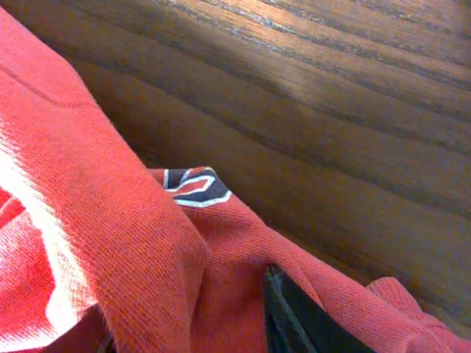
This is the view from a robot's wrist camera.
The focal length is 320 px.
The straight-line distance between the gripper tips and the red fabric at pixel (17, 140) is 7 centimeters.
